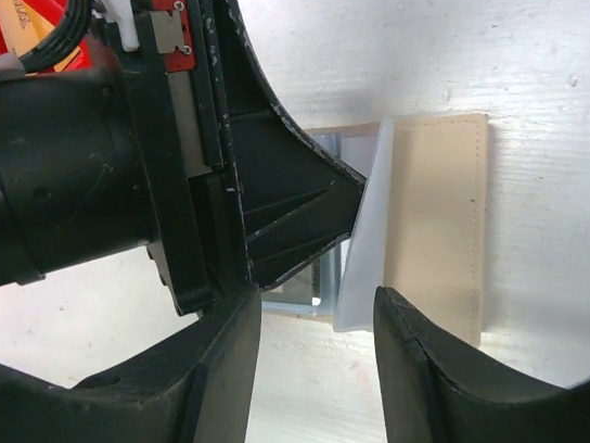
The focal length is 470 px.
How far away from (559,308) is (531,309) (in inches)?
0.44

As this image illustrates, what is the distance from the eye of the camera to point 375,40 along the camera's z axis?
0.24 meters

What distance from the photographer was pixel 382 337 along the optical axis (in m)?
0.12

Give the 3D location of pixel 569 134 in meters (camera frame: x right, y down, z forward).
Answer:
(0.118, -0.037, 0.194)

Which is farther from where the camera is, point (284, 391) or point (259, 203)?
point (284, 391)

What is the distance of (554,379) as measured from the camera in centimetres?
20.1

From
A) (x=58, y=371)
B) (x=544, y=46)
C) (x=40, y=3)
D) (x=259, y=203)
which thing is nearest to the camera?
(x=259, y=203)

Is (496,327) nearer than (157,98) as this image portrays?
No

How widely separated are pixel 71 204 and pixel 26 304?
0.32 metres

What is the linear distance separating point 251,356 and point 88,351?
0.28 meters

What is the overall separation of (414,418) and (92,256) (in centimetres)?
10.5

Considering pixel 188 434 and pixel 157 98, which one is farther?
pixel 157 98

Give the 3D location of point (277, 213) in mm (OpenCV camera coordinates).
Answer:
(-6, -3, 174)

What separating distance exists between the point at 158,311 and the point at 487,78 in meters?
0.24

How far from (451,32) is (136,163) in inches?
6.35

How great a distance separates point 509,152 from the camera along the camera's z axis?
8.15 inches

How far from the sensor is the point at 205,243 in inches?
6.00

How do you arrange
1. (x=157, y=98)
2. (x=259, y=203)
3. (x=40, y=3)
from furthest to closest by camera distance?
(x=40, y=3), (x=259, y=203), (x=157, y=98)

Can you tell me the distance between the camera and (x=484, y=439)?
4.8cm

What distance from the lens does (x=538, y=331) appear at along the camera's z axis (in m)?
0.20

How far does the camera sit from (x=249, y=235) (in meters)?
0.17

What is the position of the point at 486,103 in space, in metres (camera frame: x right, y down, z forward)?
(0.088, -0.054, 0.211)

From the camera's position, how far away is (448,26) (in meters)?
0.22
